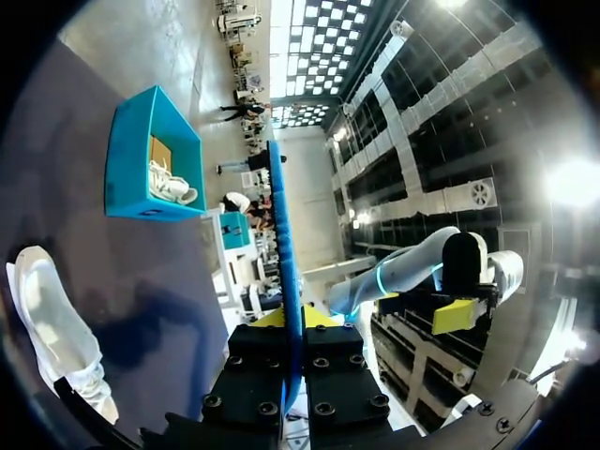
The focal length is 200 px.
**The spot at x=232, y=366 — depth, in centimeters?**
around 7.6 centimeters

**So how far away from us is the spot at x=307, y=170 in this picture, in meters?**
around 8.806 meters

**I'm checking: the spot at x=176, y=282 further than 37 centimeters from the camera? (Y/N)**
Y

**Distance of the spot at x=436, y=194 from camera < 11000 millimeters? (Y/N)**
Y

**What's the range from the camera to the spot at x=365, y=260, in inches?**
around 327.1 inches

